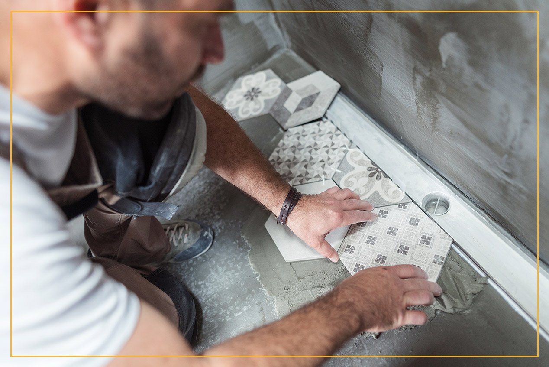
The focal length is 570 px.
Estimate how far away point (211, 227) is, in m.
1.382
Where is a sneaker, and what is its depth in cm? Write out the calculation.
Location: (187, 239)
Edges: (164, 258), (213, 231)
Size in pixels = sqrt((213 - 164)**2 + (258 - 231)**2) = 56 px
Actual size ~ 13.1 cm
Distance from the camera = focal length * actual size / size in pixels = 570 * 13.1 / 56 = 133.3 cm
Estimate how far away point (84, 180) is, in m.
0.974
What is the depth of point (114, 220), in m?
1.163
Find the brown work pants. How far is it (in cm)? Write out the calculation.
Location: (130, 252)
Edges: (96, 206), (178, 324)
Size in pixels = sqrt((178 - 96)**2 + (324 - 206)**2) = 144 px
Actual size ~ 30.6 cm
Distance from the camera = focal length * actual size / size in pixels = 570 * 30.6 / 144 = 121.1 cm
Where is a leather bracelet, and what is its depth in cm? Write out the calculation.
Location: (288, 205)
Edges: (279, 223), (296, 189)
Size in pixels = sqrt((296 - 279)**2 + (223 - 189)**2) = 38 px
Actual size ~ 7.9 cm
Distance from the camera = focal length * actual size / size in pixels = 570 * 7.9 / 38 = 118.5 cm
